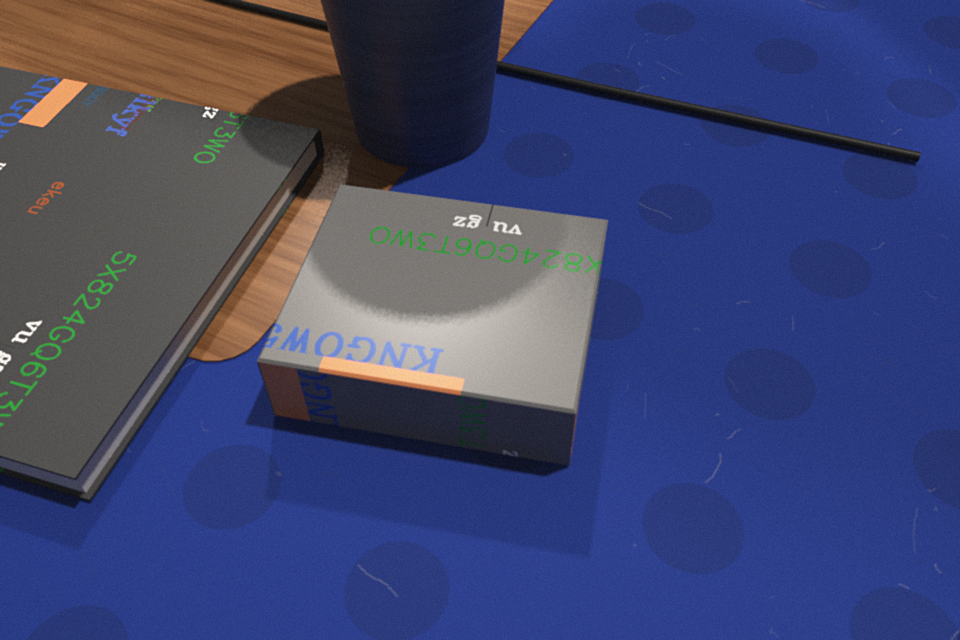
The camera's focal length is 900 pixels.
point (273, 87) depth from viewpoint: 35.7 cm
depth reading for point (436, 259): 25.9 cm
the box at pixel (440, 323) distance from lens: 24.3 cm
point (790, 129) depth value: 33.2 cm
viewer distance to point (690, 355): 26.8 cm
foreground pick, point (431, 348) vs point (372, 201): point (431, 348)
